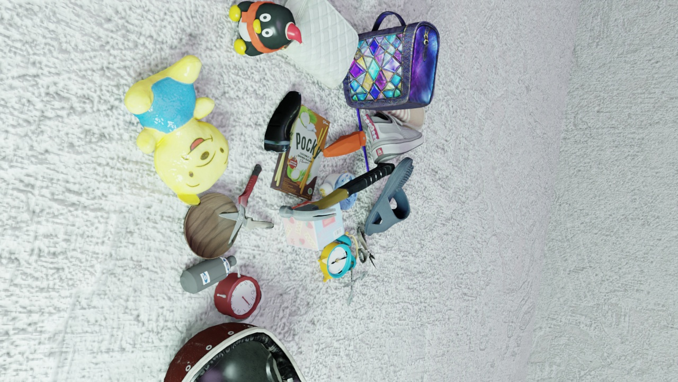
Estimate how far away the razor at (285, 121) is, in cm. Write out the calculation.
Edges: (292, 91), (274, 151)
Real span across the view ≈ 13.0 cm
Apparent span = √((292 - 274)² + (151 - 91)²) = 63 px
Focal length ≈ 490 px
Distance = focal length × real span / apparent span = 490 × 13.0 / 63 = 101.1 cm
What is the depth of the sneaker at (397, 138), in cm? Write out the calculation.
Edges: (366, 138), (423, 138)
Real span across the view ≈ 15.2 cm
Apparent span = 423 - 366 = 57 px
Distance = focal length × real span / apparent span = 490 × 15.2 / 57 = 130.7 cm
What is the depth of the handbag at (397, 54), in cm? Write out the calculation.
Edges: (388, 11), (388, 110)
Real span across the view ≈ 23.2 cm
Apparent span = 110 - 11 = 99 px
Distance = focal length × real span / apparent span = 490 × 23.2 / 99 = 114.8 cm
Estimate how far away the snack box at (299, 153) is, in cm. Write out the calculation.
Edges: (312, 110), (290, 194)
Real span across the view ≈ 18.9 cm
Apparent span = √((312 - 290)² + (194 - 110)²) = 87 px
Distance = focal length × real span / apparent span = 490 × 18.9 / 87 = 106.4 cm
